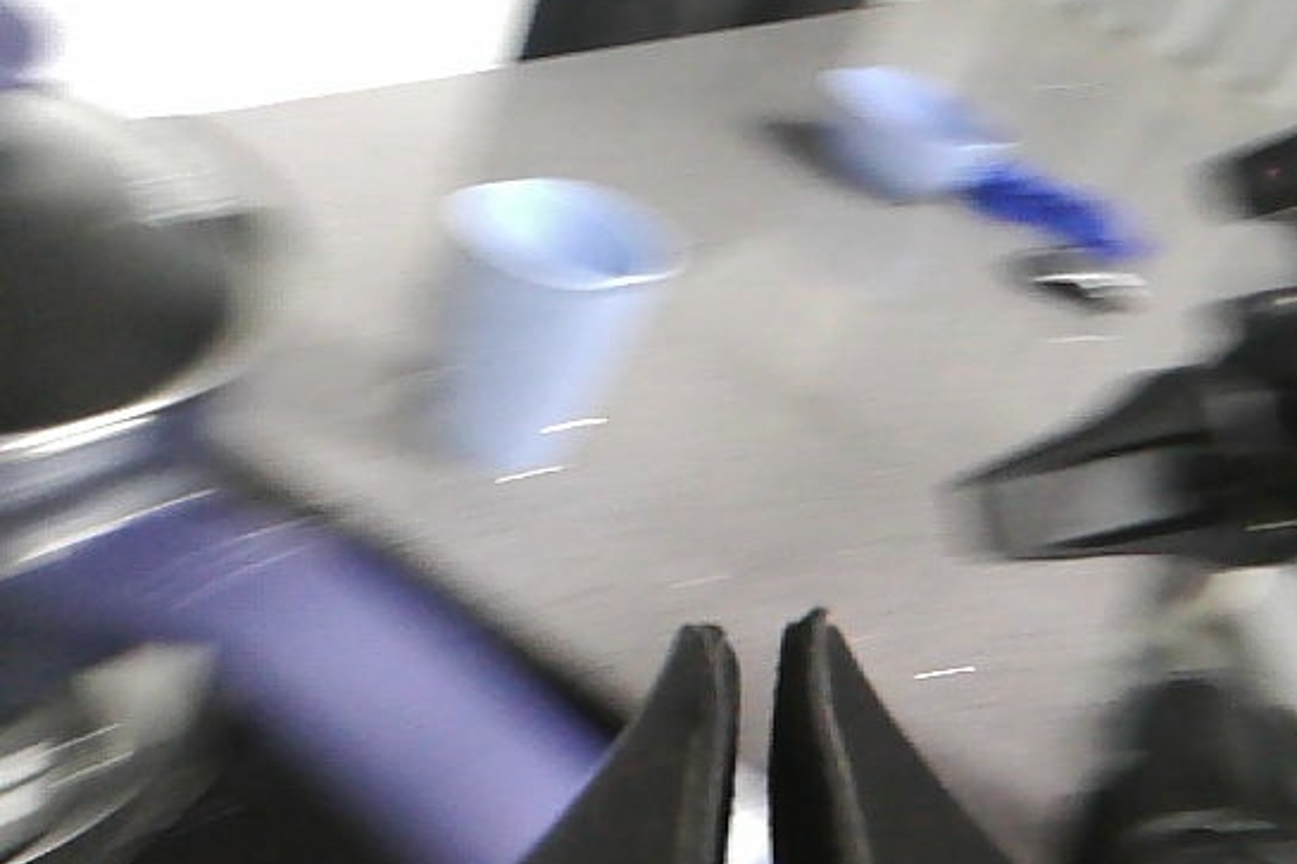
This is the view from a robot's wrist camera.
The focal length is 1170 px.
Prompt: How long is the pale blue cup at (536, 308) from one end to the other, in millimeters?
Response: approximately 126mm

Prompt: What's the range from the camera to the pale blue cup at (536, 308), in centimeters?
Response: approximately 46.4cm

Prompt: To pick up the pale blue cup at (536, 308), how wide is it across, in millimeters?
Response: approximately 83mm

